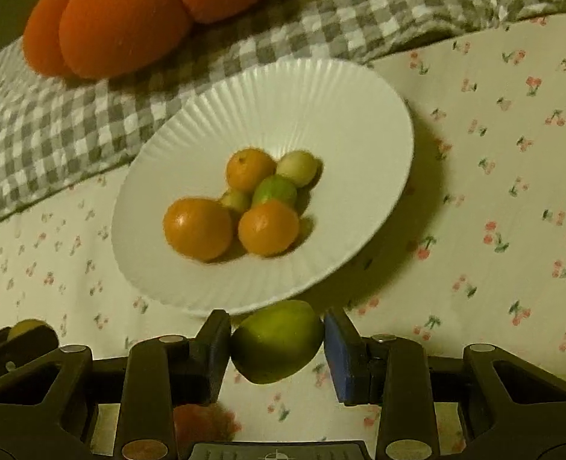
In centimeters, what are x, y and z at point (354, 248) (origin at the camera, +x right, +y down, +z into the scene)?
(3.5, 0.9, 21.7)

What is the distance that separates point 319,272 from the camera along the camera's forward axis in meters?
0.220

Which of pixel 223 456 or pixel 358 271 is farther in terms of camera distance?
pixel 358 271

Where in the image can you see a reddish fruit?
(202, 422)

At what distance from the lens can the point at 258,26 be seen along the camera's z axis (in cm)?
37.7

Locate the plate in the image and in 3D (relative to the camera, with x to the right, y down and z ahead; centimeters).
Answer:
(338, 96), at (3.9, -9.3, 30.6)

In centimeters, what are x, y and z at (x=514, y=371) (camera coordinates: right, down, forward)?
(4.6, 2.9, 7.8)

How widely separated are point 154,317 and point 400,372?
23.8 cm

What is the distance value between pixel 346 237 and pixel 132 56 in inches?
10.23

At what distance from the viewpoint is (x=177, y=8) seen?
0.339 metres

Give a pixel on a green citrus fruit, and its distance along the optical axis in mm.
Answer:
(278, 340), 129 mm

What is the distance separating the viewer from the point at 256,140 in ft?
1.116

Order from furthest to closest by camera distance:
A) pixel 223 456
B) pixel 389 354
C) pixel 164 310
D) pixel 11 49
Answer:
1. pixel 11 49
2. pixel 164 310
3. pixel 389 354
4. pixel 223 456

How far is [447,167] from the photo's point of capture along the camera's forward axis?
27.3cm

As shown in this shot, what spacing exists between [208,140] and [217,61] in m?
0.086

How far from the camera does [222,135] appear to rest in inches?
13.69

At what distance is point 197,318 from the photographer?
10.91 inches

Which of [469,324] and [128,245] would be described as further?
[128,245]

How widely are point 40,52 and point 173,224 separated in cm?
27.6

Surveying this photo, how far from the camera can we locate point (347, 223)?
244 millimetres
